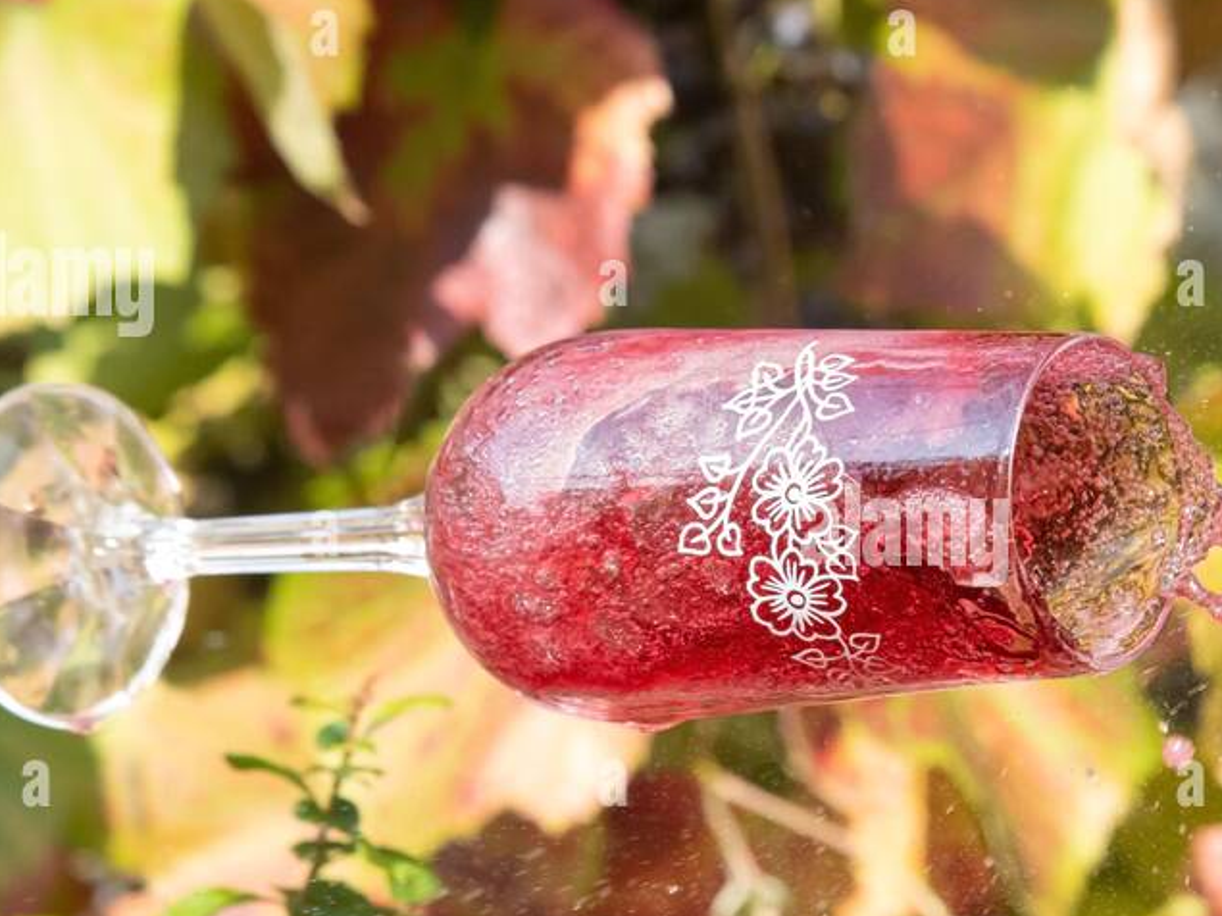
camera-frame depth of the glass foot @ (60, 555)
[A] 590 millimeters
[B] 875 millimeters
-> [A]
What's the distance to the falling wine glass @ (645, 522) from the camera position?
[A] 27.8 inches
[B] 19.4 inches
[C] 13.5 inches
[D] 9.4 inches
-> [B]
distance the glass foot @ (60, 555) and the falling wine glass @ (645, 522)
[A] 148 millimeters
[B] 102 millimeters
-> [A]
